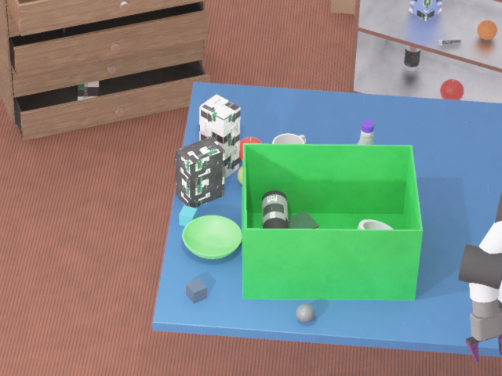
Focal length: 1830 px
Roughly how much farther back than the ball seen at column 305, row 312 is the spot at pixel column 121, row 171? Measure in m. 1.45 metres
How far does the bowl seen at column 212, row 236 lie from the point of view of this shot? Measure in m. 4.41 metres
how far away is the spot at pixel column 280, row 300 from the camera in this shot
Measure in m. 4.26 metres
please estimate depth for the spot at pixel column 394, row 224
Measure in m. 4.46 metres
what is distance between the ball seen at column 305, row 312 and the bowl seen at column 212, row 236
Measure in m. 0.36 metres
